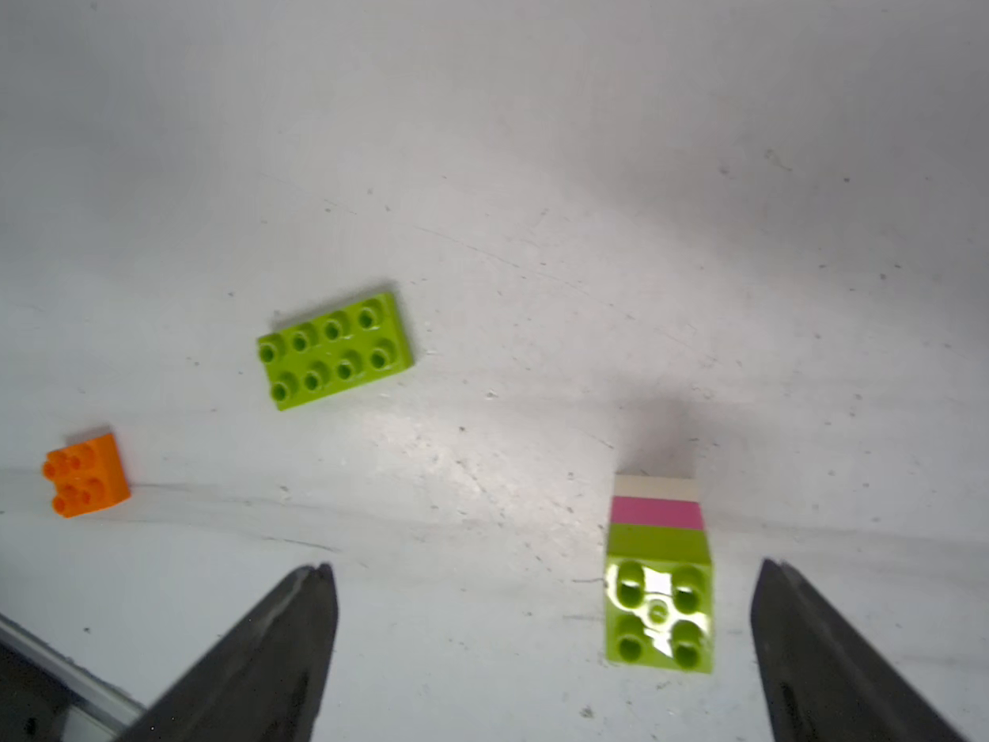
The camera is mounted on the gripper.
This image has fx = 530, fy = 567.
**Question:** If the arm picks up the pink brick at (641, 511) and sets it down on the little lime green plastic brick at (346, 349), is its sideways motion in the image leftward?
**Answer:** yes

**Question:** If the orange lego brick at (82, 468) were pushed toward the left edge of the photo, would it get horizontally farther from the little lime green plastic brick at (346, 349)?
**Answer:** yes

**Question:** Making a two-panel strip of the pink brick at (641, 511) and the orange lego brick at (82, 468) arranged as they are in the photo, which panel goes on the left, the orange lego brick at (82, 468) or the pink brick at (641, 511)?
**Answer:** the orange lego brick

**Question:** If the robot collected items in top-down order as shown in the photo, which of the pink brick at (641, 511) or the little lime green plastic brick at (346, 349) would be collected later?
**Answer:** the pink brick

